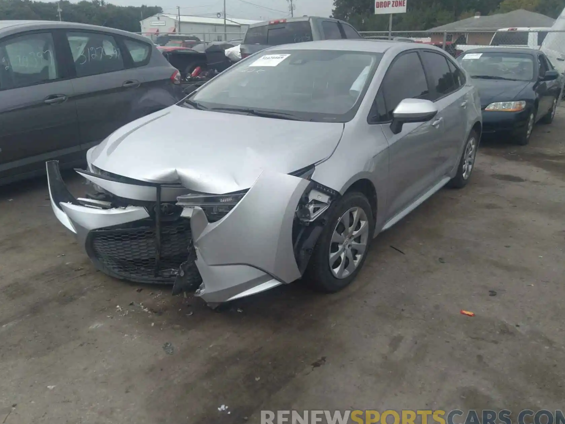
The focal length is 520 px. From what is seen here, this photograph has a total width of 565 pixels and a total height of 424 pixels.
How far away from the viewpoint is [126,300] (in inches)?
137

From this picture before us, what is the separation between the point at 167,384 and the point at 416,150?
2760 millimetres

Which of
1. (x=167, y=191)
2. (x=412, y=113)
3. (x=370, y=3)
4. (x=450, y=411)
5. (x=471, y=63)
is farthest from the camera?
(x=370, y=3)

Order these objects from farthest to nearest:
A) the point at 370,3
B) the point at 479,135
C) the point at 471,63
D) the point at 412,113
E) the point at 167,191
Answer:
the point at 370,3 → the point at 471,63 → the point at 479,135 → the point at 412,113 → the point at 167,191

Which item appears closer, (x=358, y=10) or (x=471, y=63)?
(x=471, y=63)

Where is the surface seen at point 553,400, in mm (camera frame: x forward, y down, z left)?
(2690, 953, -1369)

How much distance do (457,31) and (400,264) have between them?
13.0m

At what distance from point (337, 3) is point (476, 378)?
7015cm

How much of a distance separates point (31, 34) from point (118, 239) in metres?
3.12

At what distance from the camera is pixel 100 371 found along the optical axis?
282 cm

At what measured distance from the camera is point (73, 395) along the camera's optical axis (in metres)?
2.64

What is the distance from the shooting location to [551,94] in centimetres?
1001

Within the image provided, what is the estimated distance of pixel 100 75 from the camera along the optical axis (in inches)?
228

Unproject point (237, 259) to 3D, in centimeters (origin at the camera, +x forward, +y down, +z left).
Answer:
(294, 27, 25)

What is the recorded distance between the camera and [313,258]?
332 centimetres

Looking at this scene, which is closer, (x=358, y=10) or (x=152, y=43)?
(x=152, y=43)

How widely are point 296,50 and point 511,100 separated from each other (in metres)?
5.02

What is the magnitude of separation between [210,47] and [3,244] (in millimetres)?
11336

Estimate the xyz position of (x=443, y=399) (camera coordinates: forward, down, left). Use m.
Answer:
(2.68, 0.95, -0.82)

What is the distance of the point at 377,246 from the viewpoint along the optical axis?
14.8 feet

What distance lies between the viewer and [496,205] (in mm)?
5661

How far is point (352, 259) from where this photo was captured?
3.70 meters

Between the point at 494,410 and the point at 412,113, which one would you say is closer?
the point at 494,410
